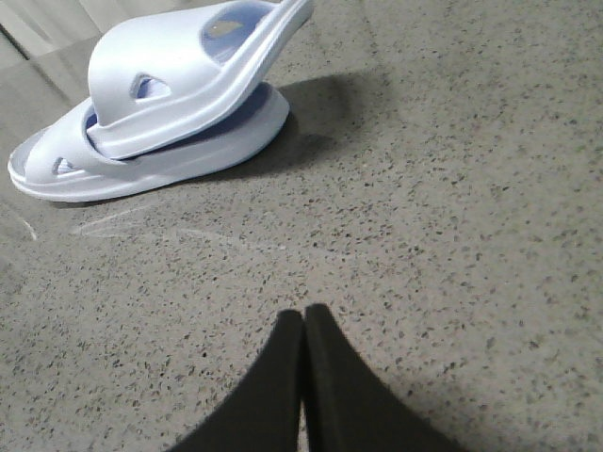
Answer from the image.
<question>Could you estimate how far point x=540, y=292 is from the camera? Write numbers in words.</question>
<answer>Seventeen centimetres</answer>
<question>Which is closer to where the photo was taken from, point x=428, y=368 or point x=362, y=73?</question>
<answer>Point x=428, y=368</answer>
<question>Need depth of point x=272, y=148 from the camera. Write numbers in words.</question>
<answer>Thirty-one centimetres</answer>
<question>How far does the camera sit from point x=536, y=417? Write numbers in words.</question>
<answer>Fourteen centimetres</answer>
<question>Q: distance between point x=536, y=417 and point x=272, y=148? Write numbers in words.</question>
<answer>Twenty-two centimetres</answer>
<question>What's the depth of point x=134, y=120 in this frame? Write numbers in words.</question>
<answer>Twenty-eight centimetres</answer>
